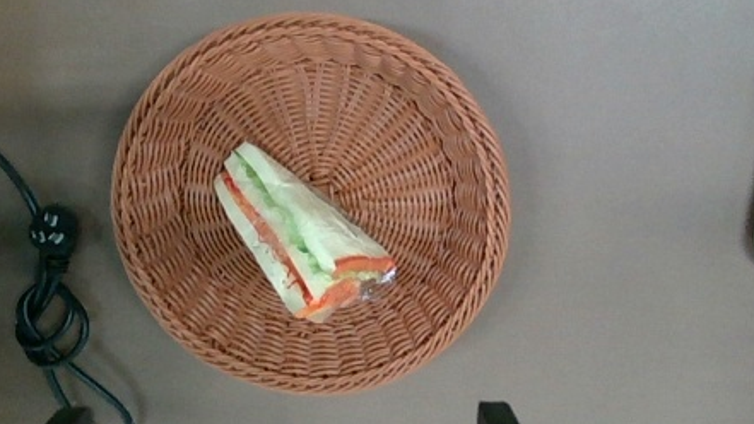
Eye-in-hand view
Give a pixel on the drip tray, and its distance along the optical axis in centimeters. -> Not in this picture.
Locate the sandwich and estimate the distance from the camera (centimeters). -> (300,233), 44.6 cm
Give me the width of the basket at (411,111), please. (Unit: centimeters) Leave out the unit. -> 29.4
